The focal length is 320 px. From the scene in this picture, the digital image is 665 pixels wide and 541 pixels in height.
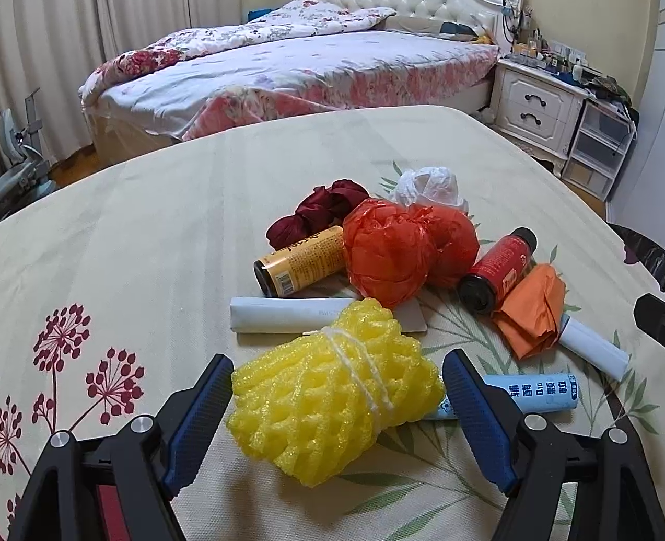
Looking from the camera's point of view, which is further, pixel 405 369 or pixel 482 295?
pixel 482 295

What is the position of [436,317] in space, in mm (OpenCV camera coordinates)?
(53, 24, 156)

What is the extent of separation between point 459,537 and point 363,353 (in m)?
0.09

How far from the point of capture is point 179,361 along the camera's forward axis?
14.2 centimetres

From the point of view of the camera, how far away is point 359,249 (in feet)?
0.46

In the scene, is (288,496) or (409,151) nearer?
(288,496)

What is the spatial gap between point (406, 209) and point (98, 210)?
0.903 feet

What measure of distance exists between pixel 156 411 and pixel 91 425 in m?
0.04

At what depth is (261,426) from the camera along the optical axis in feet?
0.28

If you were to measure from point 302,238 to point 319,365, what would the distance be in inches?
3.85

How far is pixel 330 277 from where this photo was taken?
0.577 ft

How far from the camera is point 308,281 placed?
0.527ft

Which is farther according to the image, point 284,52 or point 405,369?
point 284,52

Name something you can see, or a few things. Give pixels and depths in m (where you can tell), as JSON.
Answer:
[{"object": "tablecloth", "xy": [135, 259], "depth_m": 0.194}, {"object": "yellow foam net", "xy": [334, 397]}]

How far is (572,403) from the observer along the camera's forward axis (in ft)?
0.34

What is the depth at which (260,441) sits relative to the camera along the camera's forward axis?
82 millimetres

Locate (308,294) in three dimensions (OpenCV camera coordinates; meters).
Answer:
(-0.012, 0.013, 0.169)

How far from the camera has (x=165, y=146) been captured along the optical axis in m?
0.61
